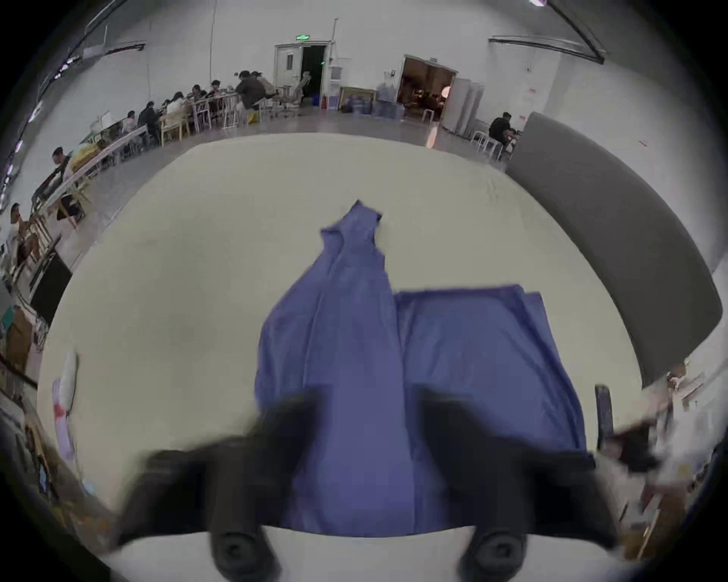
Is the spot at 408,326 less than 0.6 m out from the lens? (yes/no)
yes
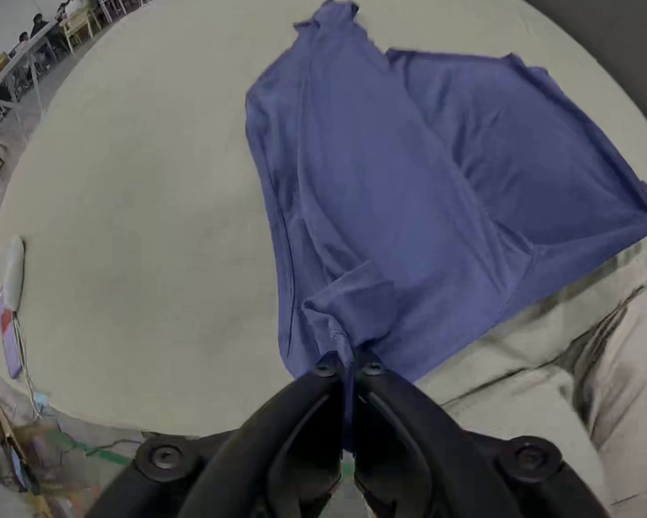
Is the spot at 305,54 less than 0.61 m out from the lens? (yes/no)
yes
